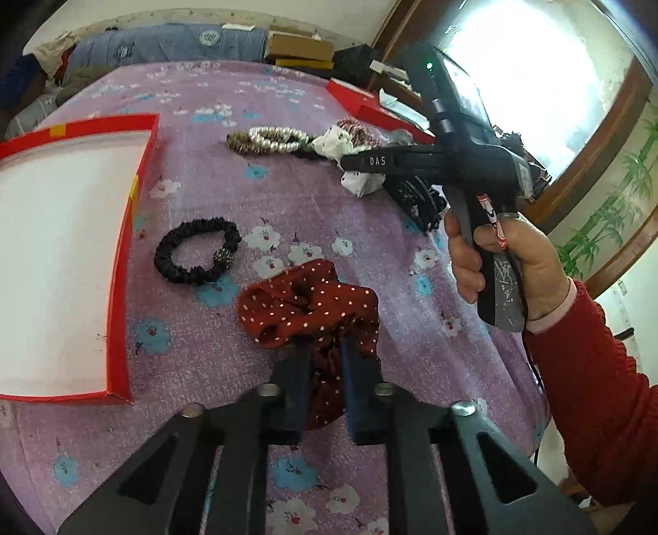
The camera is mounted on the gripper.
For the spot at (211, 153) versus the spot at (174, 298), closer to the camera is the spot at (174, 298).
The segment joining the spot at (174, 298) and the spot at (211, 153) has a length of 6.3 inches.
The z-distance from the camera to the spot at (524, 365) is 8.3 inches.
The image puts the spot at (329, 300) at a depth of 4.7 inches.
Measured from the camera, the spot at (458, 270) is 7.0 inches away.
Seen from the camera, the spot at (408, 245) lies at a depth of 9.5 inches.
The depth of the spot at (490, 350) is 7.9 inches.
